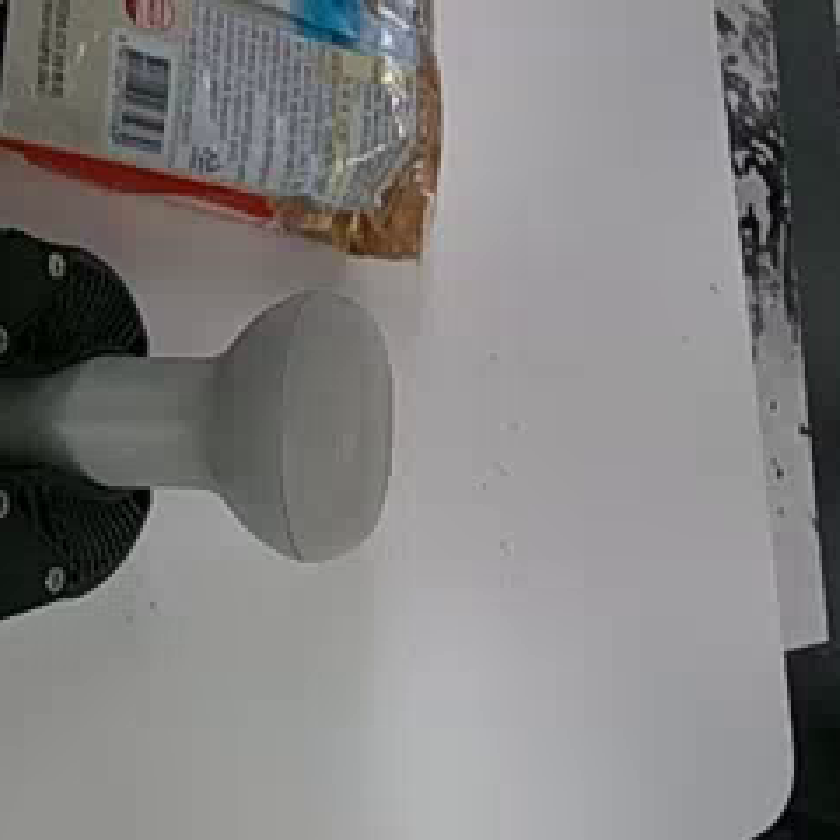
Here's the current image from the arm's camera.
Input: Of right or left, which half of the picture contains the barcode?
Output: left
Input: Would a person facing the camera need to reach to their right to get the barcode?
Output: yes
